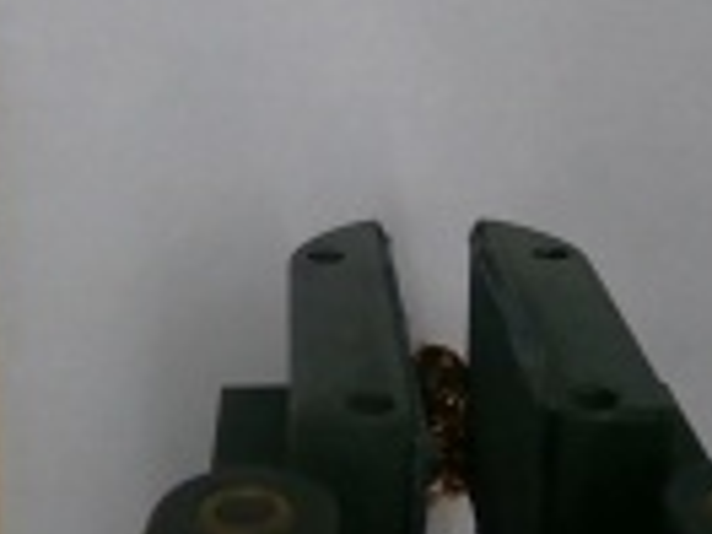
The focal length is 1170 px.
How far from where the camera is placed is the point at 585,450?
0.249ft

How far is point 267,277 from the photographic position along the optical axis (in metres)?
0.12

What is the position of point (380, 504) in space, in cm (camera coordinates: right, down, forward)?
(0.2, 1.5, 7.7)

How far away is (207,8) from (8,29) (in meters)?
0.02

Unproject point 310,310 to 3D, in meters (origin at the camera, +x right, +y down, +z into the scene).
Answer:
(-0.004, 0.003, 0.090)

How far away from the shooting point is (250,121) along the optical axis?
123mm

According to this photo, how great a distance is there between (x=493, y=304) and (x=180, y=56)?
2.00 inches

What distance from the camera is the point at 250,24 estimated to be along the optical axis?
12.4cm

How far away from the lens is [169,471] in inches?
4.76

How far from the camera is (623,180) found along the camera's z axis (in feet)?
0.40

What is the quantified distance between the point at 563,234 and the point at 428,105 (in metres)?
0.02

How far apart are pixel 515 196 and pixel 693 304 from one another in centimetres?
2.1

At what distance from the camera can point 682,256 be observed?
122 millimetres

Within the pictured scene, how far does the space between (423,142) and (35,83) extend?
0.04 metres

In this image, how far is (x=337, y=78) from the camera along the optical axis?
4.86 inches

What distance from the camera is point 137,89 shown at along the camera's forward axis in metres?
0.12

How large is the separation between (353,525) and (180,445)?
0.05 meters

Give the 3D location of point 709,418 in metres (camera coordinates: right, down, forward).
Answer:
(0.036, 0.015, 0.121)
